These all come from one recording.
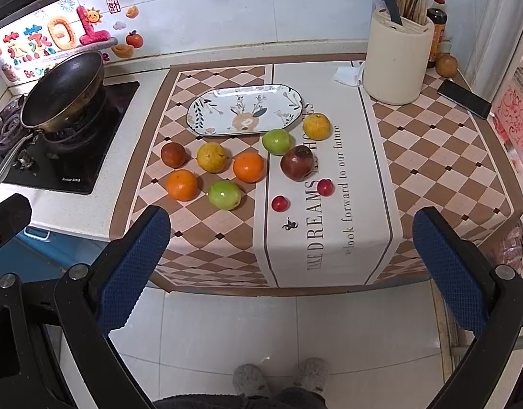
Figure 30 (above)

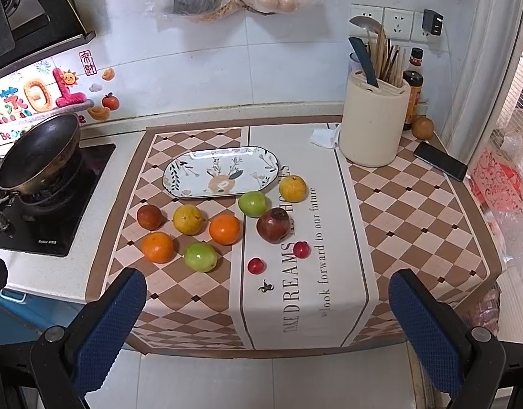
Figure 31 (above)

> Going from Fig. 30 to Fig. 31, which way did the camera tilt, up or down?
up
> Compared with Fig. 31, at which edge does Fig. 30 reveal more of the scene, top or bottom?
bottom
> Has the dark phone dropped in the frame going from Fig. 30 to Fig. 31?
yes
